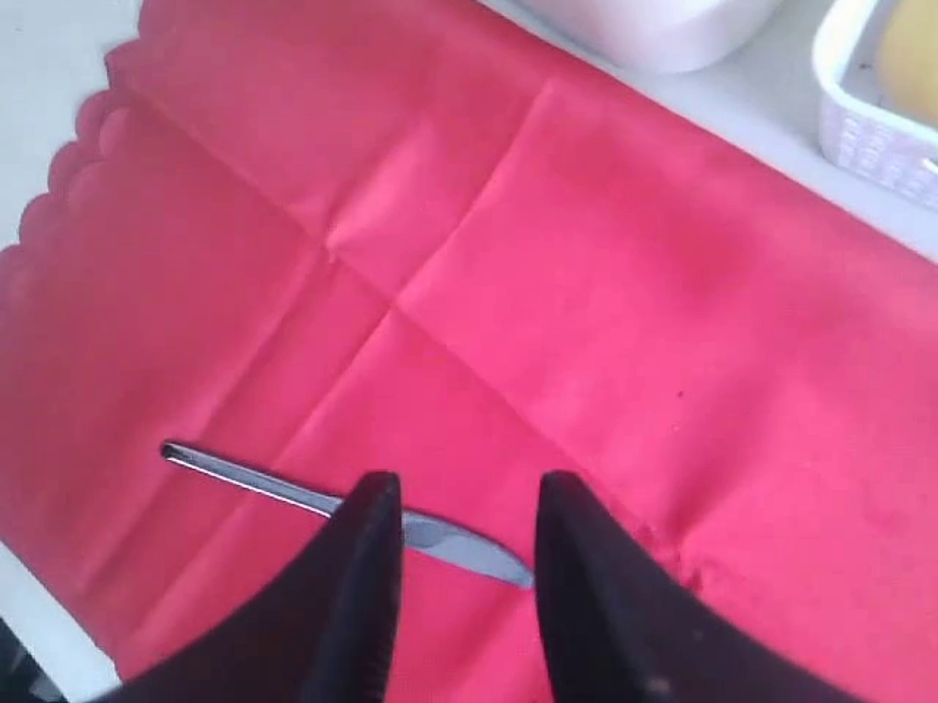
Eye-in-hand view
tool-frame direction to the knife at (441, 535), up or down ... down
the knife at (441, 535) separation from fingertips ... 0.224 metres
